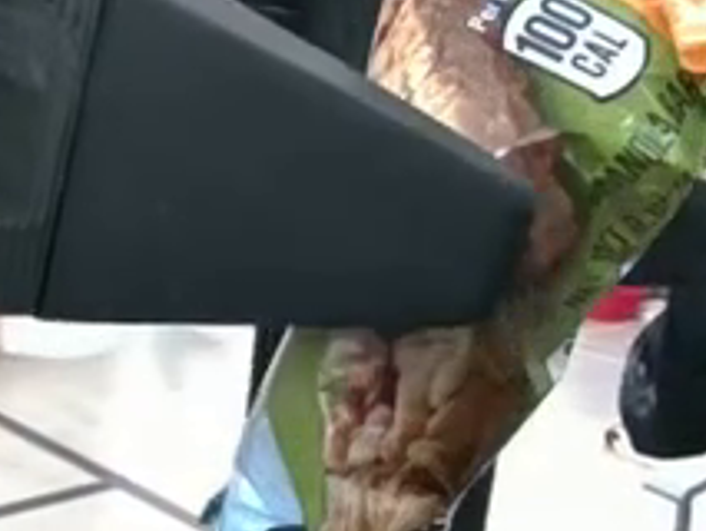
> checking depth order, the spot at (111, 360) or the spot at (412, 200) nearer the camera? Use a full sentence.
Of the spot at (412, 200) and the spot at (111, 360), the one nearer the lens is the spot at (412, 200).
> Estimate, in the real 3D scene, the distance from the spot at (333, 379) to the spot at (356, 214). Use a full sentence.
The straight-line distance between the spot at (333, 379) and the spot at (356, 214) is 17 mm.
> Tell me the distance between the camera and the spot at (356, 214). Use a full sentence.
In camera coordinates, the spot at (356, 214) has a depth of 82 mm.
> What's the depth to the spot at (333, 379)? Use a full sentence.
Looking through the camera, the spot at (333, 379) is about 92 mm away.
